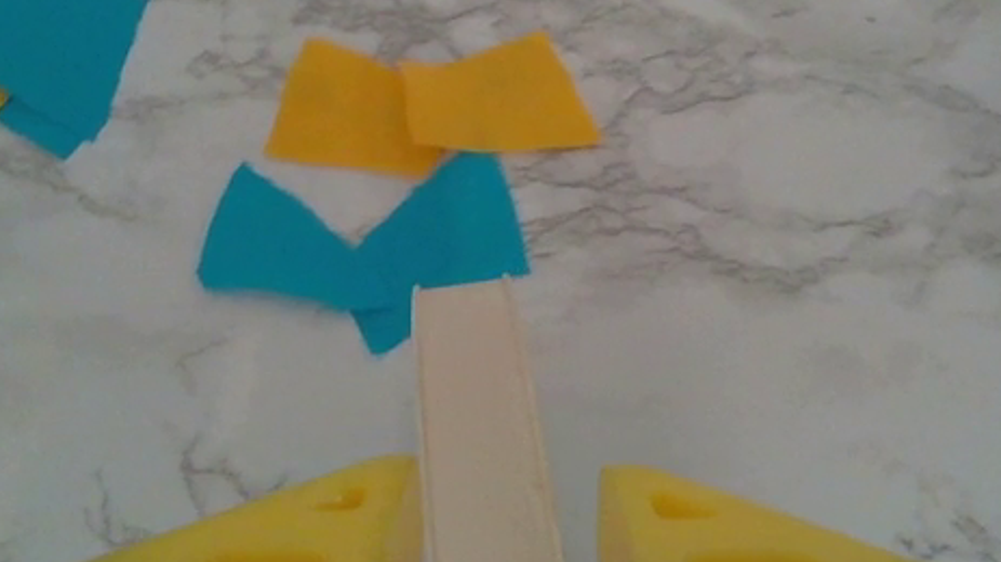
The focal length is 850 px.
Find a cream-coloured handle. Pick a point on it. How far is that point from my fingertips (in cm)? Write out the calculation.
Where the fingertips would meet: pixel (510, 502), depth ≈ 9.3 cm
Cream-coloured handle: pixel (494, 517), depth ≈ 8.6 cm
Ahead = object depth - fingertip depth = 8.6 - 9.3 = -0.7 cm
Right of the fingertips ≈ -0.2 cm
Down from the fingertips ≈ -0.1 cm
Distance = sqrt(ahead^2 + right^2 + down^2) = sqrt((-0.7)^2 + (-0.2)^2 + (-0.1)^2) = 0.7 cm
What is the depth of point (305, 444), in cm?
24.5
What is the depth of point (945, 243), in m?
0.301
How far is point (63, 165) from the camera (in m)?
0.278
